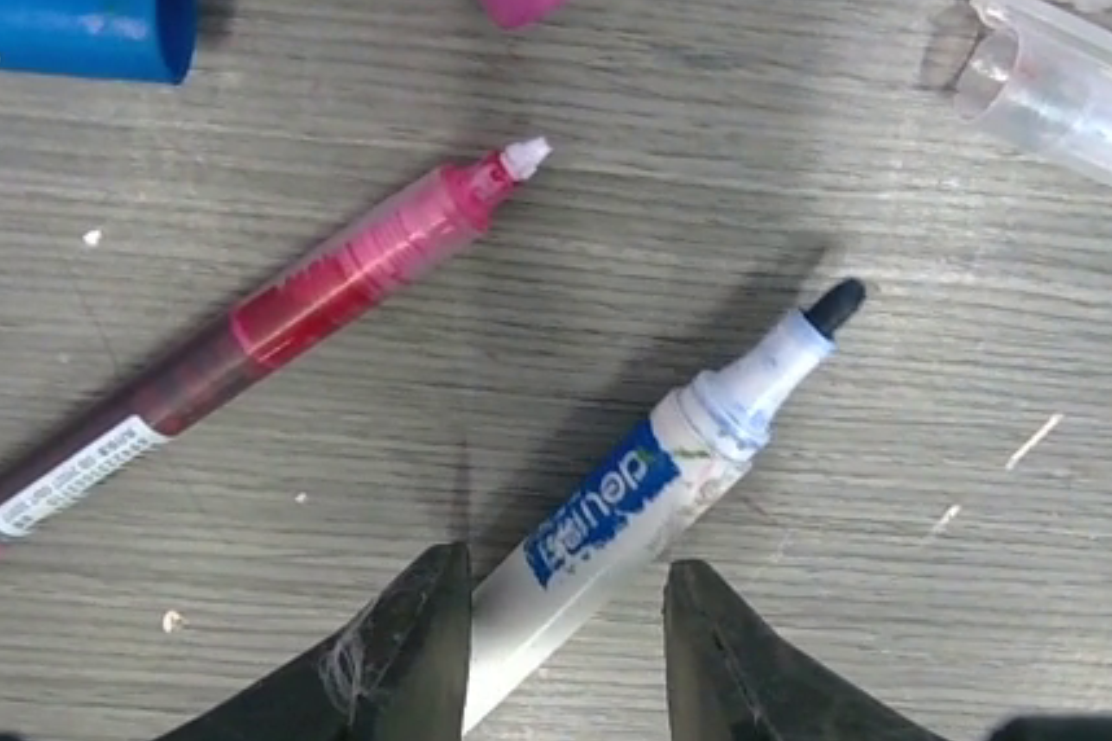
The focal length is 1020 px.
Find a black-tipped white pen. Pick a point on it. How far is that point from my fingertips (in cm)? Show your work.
Where the fingertips would meet: pixel (556, 562), depth ≈ 14.9 cm
Black-tipped white pen: pixel (740, 402), depth ≈ 12.7 cm
Ahead = object depth − fingertip depth = 12.7 − 14.9 = -2.2 cm
Right of the fingertips ≈ 2.3 cm
Down from the fingertips ≈ -2.2 cm
Straight-line distance = √(ahead² + right² + down²) = √((-2.2)² + 2.3² + (-2.2)²) = 3.9 cm
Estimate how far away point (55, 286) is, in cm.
12.9
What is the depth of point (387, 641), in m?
0.105
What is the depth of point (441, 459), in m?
0.146
